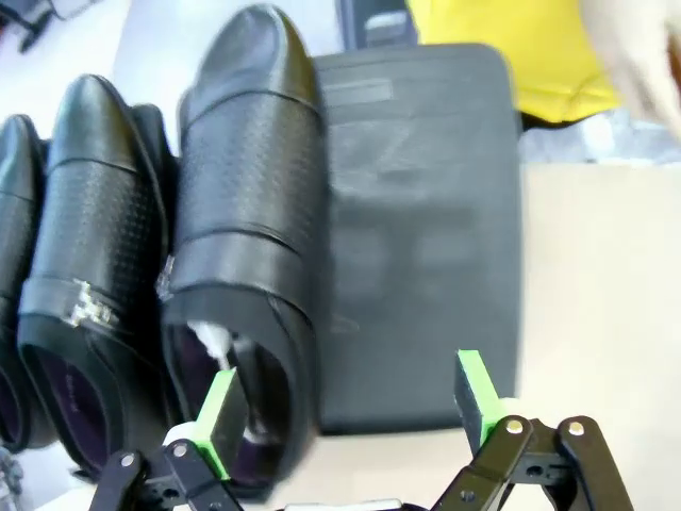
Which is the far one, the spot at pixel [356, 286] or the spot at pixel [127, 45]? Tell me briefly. That's the spot at pixel [127, 45].
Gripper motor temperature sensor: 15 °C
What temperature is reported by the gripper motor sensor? 15 °C
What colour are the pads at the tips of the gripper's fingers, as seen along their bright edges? The bright edges of the pads are green.
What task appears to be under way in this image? Handling or arranging shoes
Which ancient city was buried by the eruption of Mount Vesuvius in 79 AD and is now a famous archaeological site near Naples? The city was Pompeii.
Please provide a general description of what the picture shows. A two-fingered gripper is positioned above a pale surface holding several items of footwear and a flat, rounded rectangular object, with a bag-like item and part of a hand in the background.
